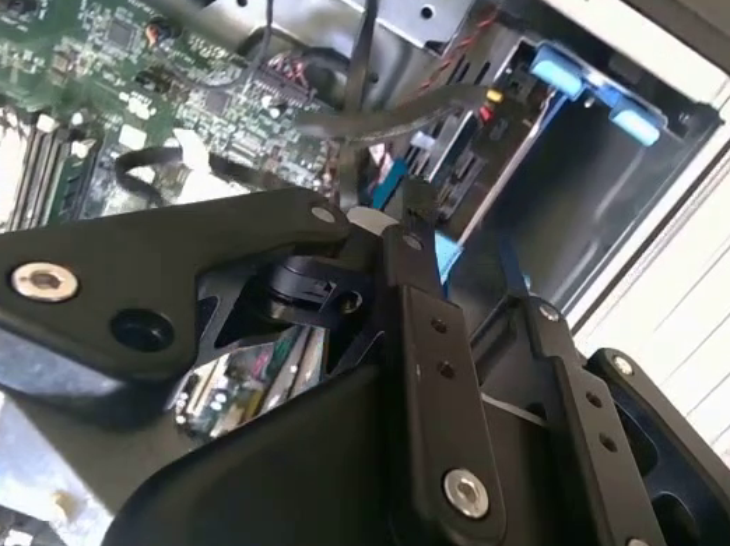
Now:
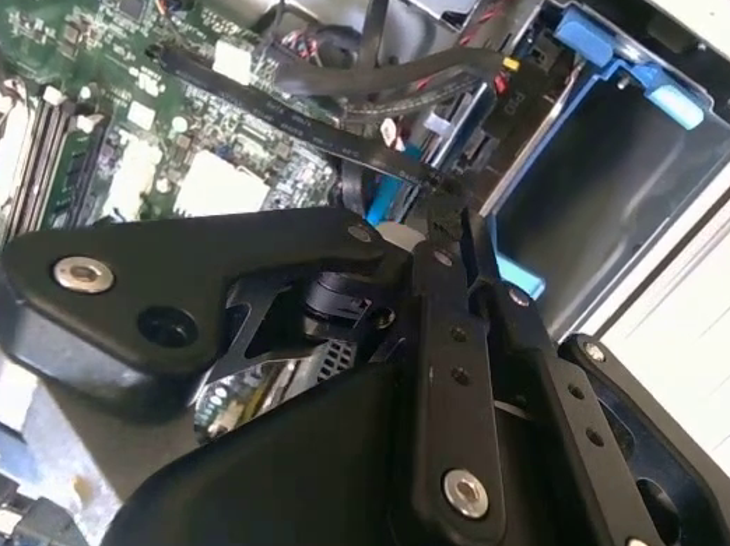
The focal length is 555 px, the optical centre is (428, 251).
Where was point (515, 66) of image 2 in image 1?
[498, 98]
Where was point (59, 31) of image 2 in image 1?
[48, 60]
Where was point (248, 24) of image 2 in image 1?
[233, 47]
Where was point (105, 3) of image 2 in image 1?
[93, 33]
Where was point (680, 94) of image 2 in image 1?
[639, 117]
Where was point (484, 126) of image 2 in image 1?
[471, 148]
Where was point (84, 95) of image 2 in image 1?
[76, 121]
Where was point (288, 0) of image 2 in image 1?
[273, 25]
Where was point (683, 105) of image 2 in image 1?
[642, 126]
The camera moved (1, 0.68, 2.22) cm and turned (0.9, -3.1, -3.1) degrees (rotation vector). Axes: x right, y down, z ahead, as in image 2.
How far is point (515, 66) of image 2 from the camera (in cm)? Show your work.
Same point in image 1: (498, 98)
Lens distortion: small
With the camera's turn undone = (498, 98) rotated by (-0.9, 3.1, 3.1) degrees = (536, 111)
Parallax in y = 111 - 66 = 45 px
Pixels from centre = 111 - 251 = -140 px
Depth = (focal length · move down - pixels from centre · move ahead) / parallax = (555 · 0.68 - (-140) · 2.22) / 45 = (377.4 - (-310.8)) / 45 = 688.2 / 45 = 15.3 cm
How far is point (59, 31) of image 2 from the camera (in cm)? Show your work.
Same point in image 1: (48, 60)
Lens distortion: small
With the camera's turn undone = (48, 60) rotated by (-0.9, 3.1, 3.1) degrees = (102, 57)
Parallax in x = 102 - 59 = 43 px
Pixels from centre = 102 - 428 = -326 px
Depth = (focal length · move right - pixels from centre · move ahead) / parallax = (555 · 1 - (-326) · 2.22) / 43 = (555 - (-723.72)) / 43 = 1278.72 / 43 = 29.7 cm
